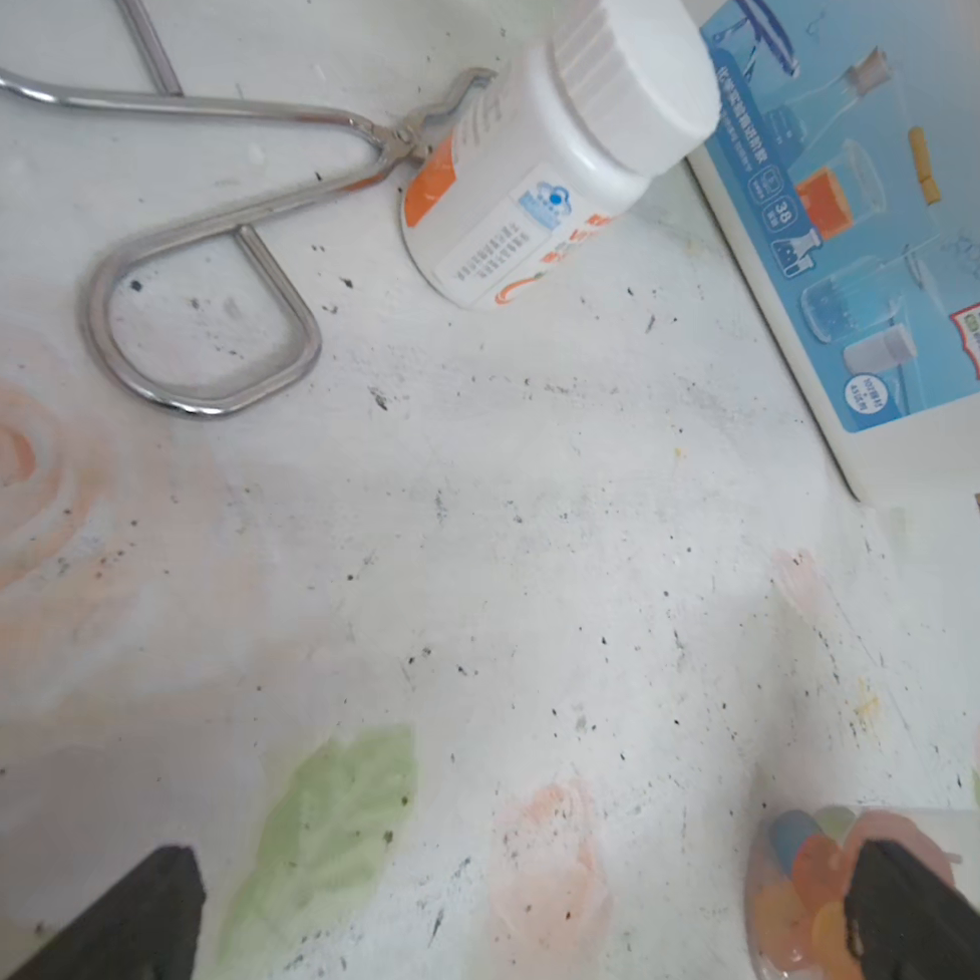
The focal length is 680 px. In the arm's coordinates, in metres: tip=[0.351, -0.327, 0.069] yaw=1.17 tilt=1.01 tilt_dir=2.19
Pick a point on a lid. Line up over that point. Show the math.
Lid: at (631, 54)
Going straight down, the gripper lands at: (333, 843)
Gap right in the image ≈ 0.016 m
Gap up in the image ≈ 0.149 m
Image right, in the arm's axes = (cos(yaw), sin(yaw)) = (cos(1.17), sin(1.17)) = (0.390, 0.921)
Image up, in the arm's axes = (-sin(yaw), cos(yaw)) = (-0.921, 0.390)
Move = gap right * image right + gap up * image up = 0.016 * (0.390, 0.921) + 0.149 * (-0.921, 0.390) = (-0.131, 0.073) m
Goal = tip + move = (0.351, -0.327) + (-0.131, 0.073) = (0.220, -0.254) m
Length of the move = sqrt((-0.131)^2 + 0.073^2) = 0.150 m
Lined up before moving (within 0.02 m)? 0.150 >= 0.02, so no
